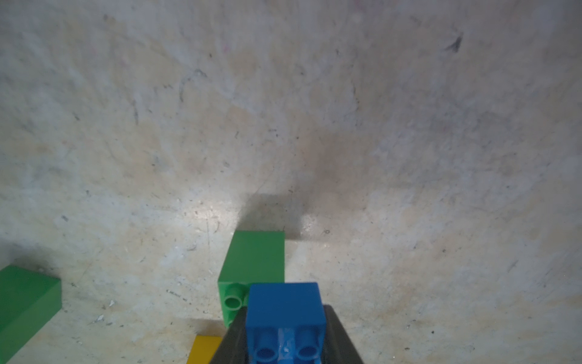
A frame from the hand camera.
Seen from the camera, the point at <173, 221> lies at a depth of 11.6 centimeters.
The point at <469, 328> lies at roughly 16.8 centimeters from the camera.
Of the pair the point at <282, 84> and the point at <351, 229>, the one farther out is the point at <351, 229>.
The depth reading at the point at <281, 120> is 9.2 centimeters.
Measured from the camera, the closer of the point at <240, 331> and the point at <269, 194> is the point at <240, 331>.
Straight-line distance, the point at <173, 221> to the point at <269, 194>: 5.8 centimeters.
